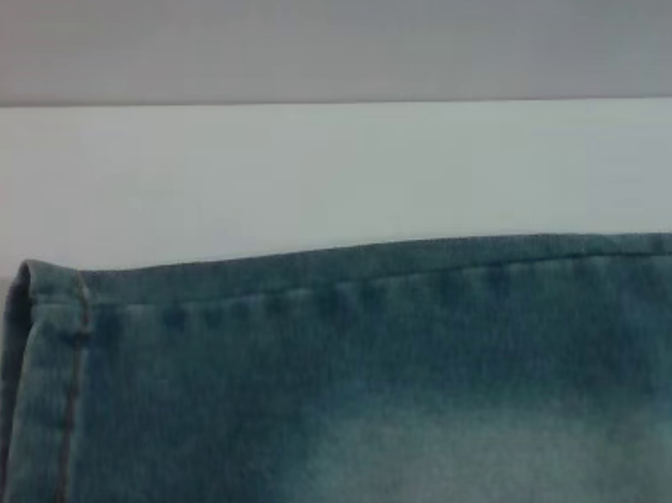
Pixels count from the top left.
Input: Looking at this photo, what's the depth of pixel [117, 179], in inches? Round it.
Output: 16 in
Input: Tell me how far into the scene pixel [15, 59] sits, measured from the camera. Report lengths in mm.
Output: 385 mm
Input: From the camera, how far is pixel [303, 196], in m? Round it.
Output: 0.42 m
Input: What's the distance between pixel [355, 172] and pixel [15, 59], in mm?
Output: 133 mm
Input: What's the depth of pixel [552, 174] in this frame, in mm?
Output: 457 mm
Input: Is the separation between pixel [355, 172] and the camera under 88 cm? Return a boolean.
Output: true
